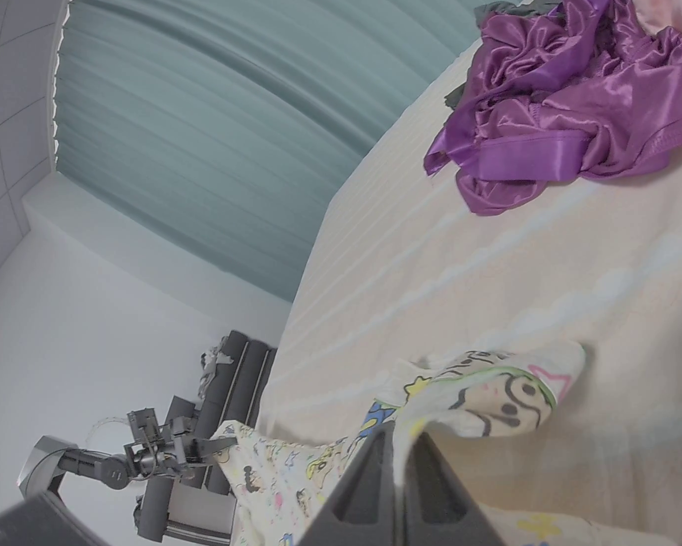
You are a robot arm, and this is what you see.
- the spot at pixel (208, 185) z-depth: 65.9 inches
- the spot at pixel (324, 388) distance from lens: 12.7 inches
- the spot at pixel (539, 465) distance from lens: 3.0 inches
